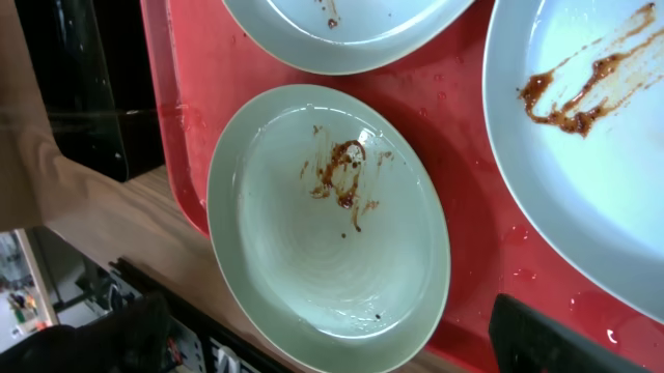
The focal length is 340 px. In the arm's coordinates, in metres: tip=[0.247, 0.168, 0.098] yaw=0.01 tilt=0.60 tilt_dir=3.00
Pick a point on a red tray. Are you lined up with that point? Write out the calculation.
Red tray: pixel (213, 68)
Where the gripper would land if lowered vertically: (434, 204)
Gap right in the picture ≈ -0.184 m
Gap up in the picture ≈ 0.062 m
Picture right, in the arm's axes = (cos(yaw), sin(yaw)) = (cos(0.01), sin(0.01)) = (1.000, 0.010)
Picture up, in the arm's axes = (-sin(yaw), cos(yaw)) = (-0.010, 1.000)
Move = gap right × picture right + gap up × picture up = -0.184 × (1.000, 0.010) + 0.062 × (-0.010, 1.000) = (-0.185, 0.060) m
New position = tip + move = (0.247, 0.168) + (-0.185, 0.060) = (0.062, 0.228) m
Length of the move = √((-0.185)² + 0.060²) = 0.194 m
Lined up (within 0.02 m)? 0.194 ≥ 0.02, so no
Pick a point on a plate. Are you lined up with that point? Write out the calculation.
Plate: pixel (328, 231)
Where the gripper would land if lowered vertically: (434, 204)
Gap right in the picture ≈ -0.067 m
Gap up in the picture ≈ -0.037 m
Picture right, in the arm's axes = (cos(yaw), sin(yaw)) = (cos(0.01), sin(0.01)) = (1.000, 0.010)
Picture up, in the arm's axes = (-sin(yaw), cos(yaw)) = (-0.010, 1.000)
Move = gap right × picture right + gap up × picture up = -0.067 × (1.000, 0.010) + (-0.037) × (-0.010, 1.000) = (-0.067, -0.038) m
New position = tip + move = (0.247, 0.168) + (-0.067, -0.038) = (0.180, 0.130) m
Length of the move = √((-0.067)² + (-0.038)²) = 0.077 m
Lined up (within 0.02 m)? 0.077 ≥ 0.02, so no
